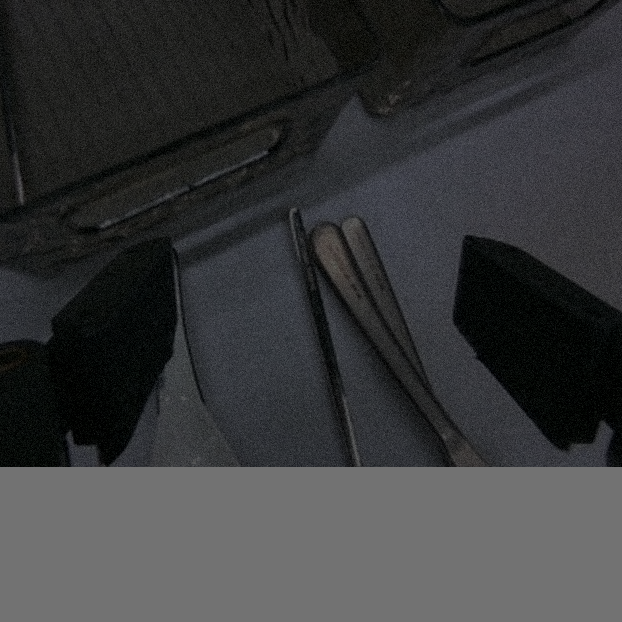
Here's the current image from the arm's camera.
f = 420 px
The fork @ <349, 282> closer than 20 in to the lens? Yep
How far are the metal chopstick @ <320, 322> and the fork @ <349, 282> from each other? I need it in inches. 0.9 in
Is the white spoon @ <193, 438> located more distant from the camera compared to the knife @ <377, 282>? Nope
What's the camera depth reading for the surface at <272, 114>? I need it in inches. 5.2 in
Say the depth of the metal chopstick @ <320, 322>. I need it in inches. 7.7 in
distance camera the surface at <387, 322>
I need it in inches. 7.9 in
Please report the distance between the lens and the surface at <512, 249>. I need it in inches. 3.7 in
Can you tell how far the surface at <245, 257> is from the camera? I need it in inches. 7.6 in
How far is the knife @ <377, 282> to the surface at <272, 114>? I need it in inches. 4.1 in
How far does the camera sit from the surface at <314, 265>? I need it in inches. 7.9 in
